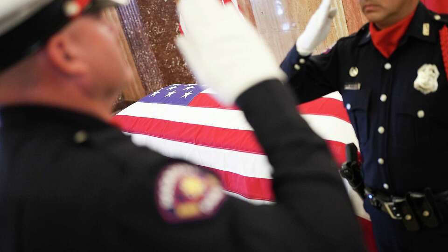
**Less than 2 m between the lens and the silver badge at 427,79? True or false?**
True

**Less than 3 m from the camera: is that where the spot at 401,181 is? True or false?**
True

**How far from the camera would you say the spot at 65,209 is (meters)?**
Approx. 0.782 m

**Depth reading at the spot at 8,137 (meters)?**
Approx. 0.811 m

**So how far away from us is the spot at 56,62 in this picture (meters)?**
Approx. 0.801 m

